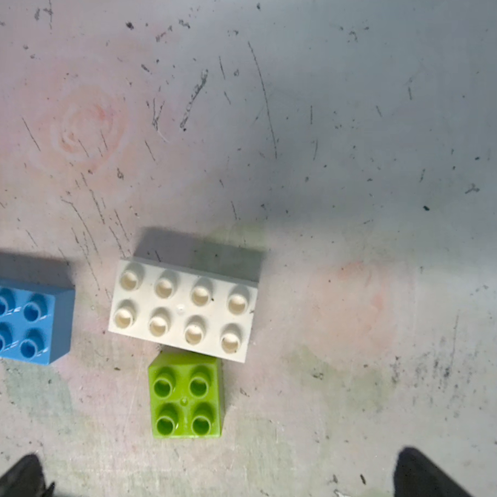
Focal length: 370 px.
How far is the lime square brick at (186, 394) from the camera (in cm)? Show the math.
Actual size ≈ 3.2 cm
Edge pixels: (150, 394), (222, 394)
Apparent size = 222 − 150 = 72 px
Depth = focal length × actual size / apparent size = 370 × 3.2 / 72 = 16.4 cm
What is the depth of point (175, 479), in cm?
19.1
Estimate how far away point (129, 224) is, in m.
0.187
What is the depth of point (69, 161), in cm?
18.9
